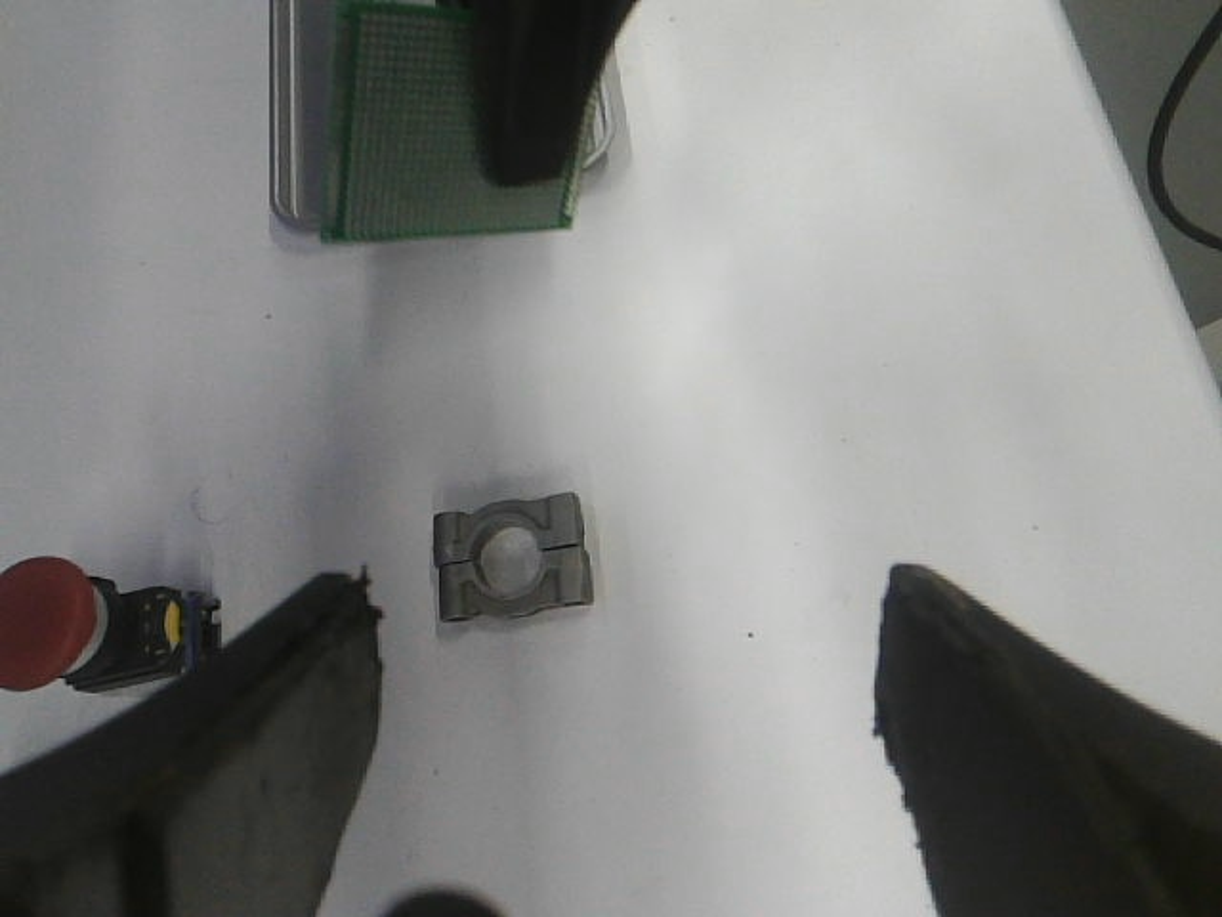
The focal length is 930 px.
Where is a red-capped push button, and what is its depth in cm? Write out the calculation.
Position in the image: (48, 612)
Edges: (48, 558), (48, 682)
Apparent size = 682 - 558 = 124 px
Real size ≈ 3.6 cm
Distance from the camera = focal length · real size / apparent size = 930 · 3.6 / 124 = 27.0 cm
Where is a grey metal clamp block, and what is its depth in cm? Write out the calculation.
Position in the image: (510, 558)
Edges: (437, 569), (585, 549)
Apparent size = √((585 - 437)² + (569 - 549)²) = 149 px
Real size ≈ 5.2 cm
Distance from the camera = focal length · real size / apparent size = 930 · 5.2 / 149 = 32.5 cm
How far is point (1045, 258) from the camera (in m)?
0.33
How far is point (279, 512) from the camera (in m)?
0.35
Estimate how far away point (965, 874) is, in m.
0.09
